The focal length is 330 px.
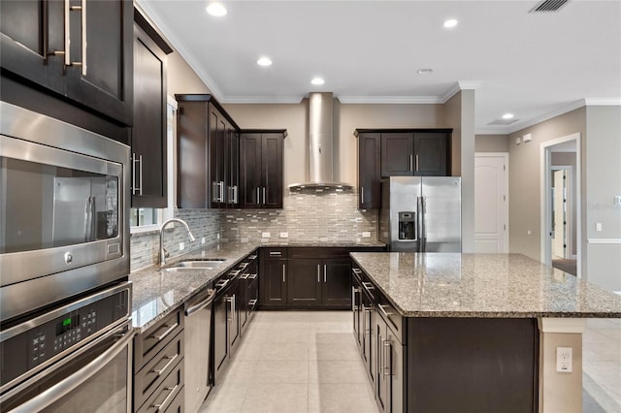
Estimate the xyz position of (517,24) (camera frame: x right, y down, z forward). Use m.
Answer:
(1.86, -1.63, 2.91)

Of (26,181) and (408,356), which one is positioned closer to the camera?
(26,181)

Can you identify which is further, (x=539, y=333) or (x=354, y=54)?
(x=354, y=54)

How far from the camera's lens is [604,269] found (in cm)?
487

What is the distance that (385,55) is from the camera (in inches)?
138

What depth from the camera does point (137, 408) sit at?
1.33m

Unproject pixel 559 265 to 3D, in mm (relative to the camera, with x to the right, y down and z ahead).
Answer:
(6012, 1418, 7859)

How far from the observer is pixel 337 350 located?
319cm

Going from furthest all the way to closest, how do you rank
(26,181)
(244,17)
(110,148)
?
1. (244,17)
2. (110,148)
3. (26,181)

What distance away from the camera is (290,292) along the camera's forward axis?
4.37m

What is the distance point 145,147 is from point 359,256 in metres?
1.95

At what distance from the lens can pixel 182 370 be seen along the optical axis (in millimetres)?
1807

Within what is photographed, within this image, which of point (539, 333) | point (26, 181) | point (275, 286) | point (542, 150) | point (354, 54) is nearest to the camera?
point (26, 181)

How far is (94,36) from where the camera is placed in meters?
1.03

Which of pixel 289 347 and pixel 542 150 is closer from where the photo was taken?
pixel 289 347

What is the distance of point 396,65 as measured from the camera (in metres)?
3.76

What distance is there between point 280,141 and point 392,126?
5.58 ft

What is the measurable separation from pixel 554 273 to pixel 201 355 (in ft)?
8.06

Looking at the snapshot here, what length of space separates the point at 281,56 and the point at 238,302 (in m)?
2.62

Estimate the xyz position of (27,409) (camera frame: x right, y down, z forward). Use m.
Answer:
(-0.64, 0.46, 0.73)

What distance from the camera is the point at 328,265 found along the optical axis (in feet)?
14.3

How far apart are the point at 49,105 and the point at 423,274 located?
6.89 feet

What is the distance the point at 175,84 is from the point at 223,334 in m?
2.38
